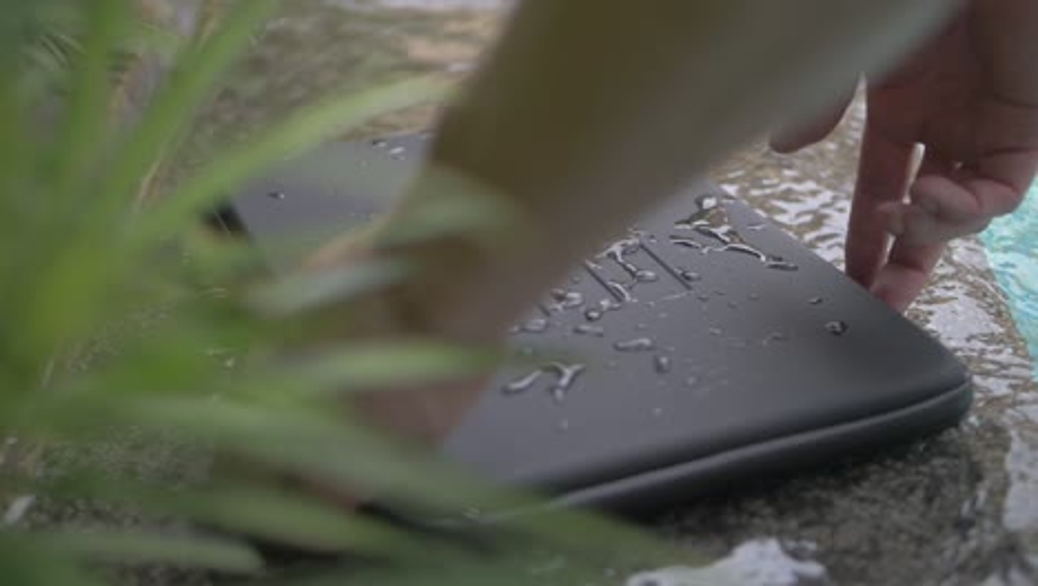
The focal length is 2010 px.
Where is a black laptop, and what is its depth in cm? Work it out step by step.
Pixel: (655, 342)
Endpoints: (222, 216), (954, 422)
Size in pixels = √((954 − 222)² + (422 − 216)²) = 760 px
Real size ≈ 34.0 cm
Depth = focal length × real size ÷ size in pixels = 2010 × 34.0 ÷ 760 = 89.9 cm
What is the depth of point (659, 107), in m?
0.667
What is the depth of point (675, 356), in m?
0.905
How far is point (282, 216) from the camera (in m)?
1.032
